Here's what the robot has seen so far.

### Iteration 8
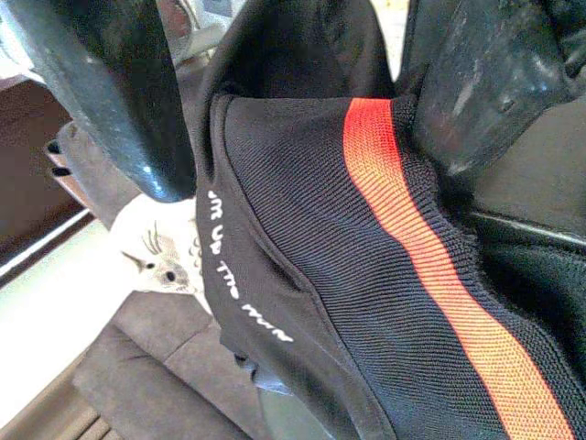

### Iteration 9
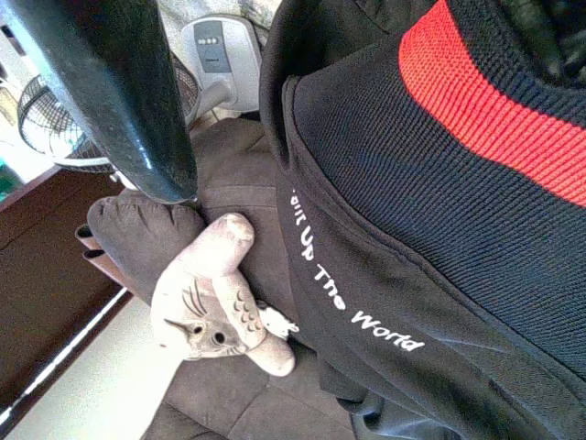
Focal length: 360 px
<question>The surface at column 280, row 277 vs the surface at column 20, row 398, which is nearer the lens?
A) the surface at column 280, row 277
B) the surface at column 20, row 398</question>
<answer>A)</answer>
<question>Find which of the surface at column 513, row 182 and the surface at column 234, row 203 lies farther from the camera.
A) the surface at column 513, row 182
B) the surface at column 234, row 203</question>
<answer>B)</answer>
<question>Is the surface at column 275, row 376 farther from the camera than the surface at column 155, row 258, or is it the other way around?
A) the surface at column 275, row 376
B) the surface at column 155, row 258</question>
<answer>A)</answer>
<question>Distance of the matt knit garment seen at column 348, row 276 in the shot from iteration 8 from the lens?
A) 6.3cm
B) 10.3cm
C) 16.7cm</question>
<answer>B)</answer>
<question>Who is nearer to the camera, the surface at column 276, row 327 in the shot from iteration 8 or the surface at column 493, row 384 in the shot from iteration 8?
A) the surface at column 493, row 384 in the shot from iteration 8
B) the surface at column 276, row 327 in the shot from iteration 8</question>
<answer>A)</answer>
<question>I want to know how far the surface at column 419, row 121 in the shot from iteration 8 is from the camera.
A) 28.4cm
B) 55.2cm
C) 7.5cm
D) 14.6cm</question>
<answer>C)</answer>
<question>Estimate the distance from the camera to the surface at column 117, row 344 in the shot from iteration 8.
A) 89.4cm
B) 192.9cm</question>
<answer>A)</answer>
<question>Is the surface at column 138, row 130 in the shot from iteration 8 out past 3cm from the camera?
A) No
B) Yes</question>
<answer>B)</answer>
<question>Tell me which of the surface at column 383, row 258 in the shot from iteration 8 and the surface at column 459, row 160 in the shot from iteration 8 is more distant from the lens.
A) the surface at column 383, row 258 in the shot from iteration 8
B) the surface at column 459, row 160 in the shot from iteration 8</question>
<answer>A)</answer>
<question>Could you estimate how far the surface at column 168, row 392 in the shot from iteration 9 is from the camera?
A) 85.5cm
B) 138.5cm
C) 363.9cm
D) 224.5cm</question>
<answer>A)</answer>
